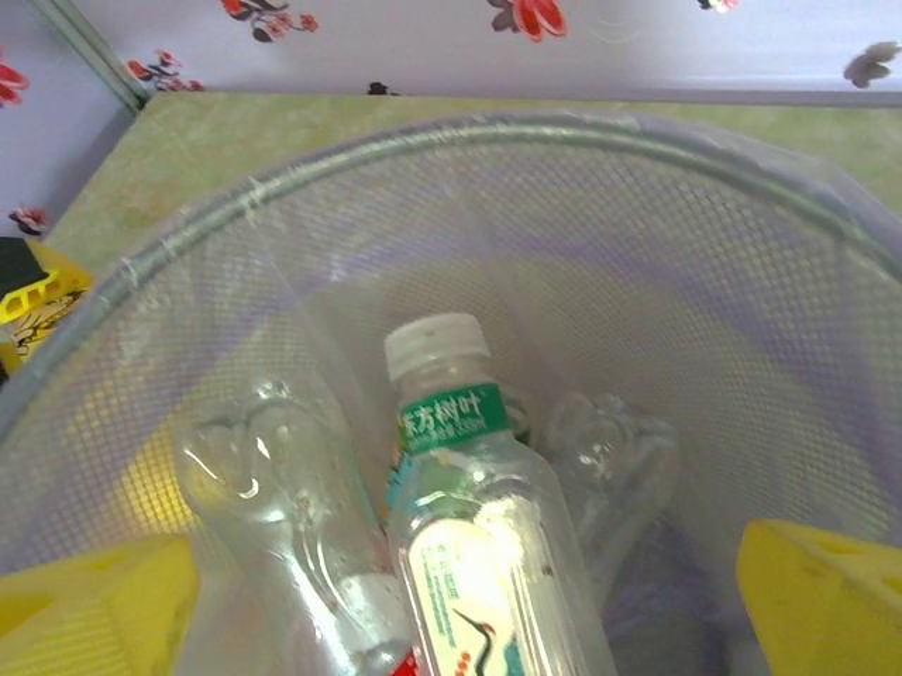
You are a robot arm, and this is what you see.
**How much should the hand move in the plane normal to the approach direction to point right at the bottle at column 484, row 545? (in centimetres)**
Right 0.8 centimetres / down 6.4 centimetres.

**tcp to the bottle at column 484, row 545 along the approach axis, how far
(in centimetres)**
Roughly 6.5 centimetres.

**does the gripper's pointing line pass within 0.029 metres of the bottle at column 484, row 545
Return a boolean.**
false

